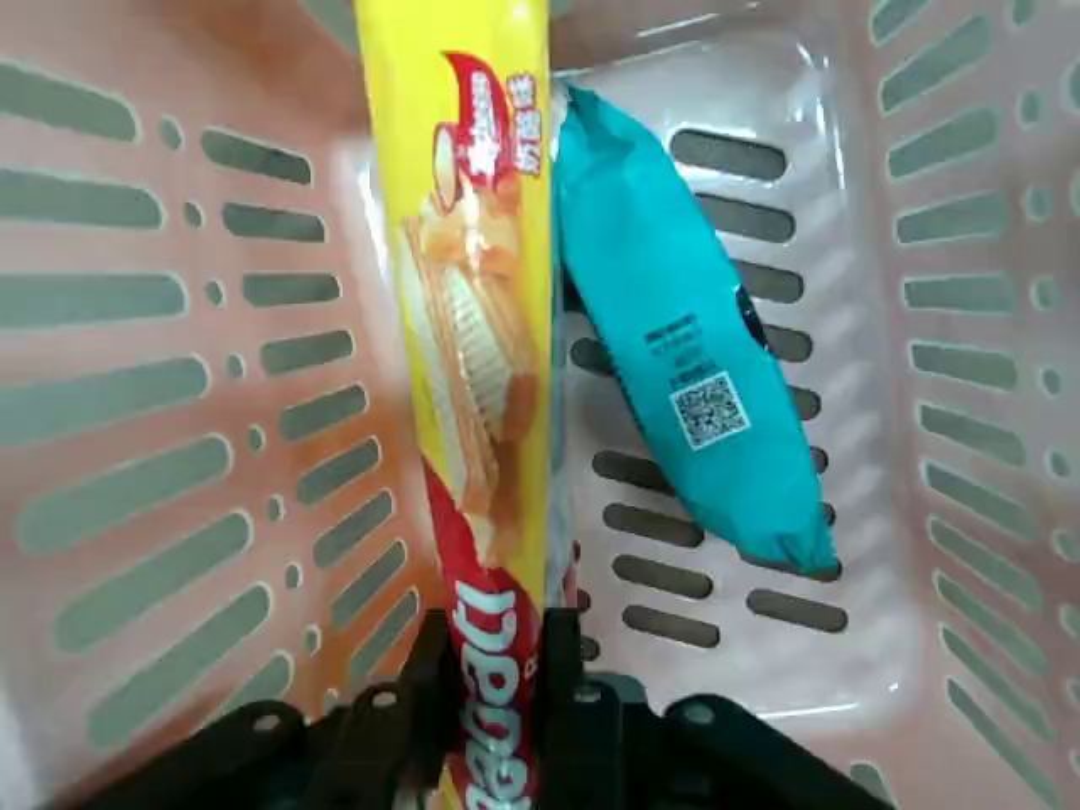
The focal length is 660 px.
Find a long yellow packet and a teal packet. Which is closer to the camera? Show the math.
Long yellow packet: pixel (466, 336), depth ≈ 10.0 cm
Teal packet: pixel (685, 397), depth ≈ 15.8 cm
Depths: 10.0 < 15.8
Closer: long yellow packet
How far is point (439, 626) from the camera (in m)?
0.14
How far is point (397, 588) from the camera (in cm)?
19.9
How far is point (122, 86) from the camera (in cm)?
12.4
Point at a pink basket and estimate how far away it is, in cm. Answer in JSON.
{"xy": [152, 422], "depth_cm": 11.9}
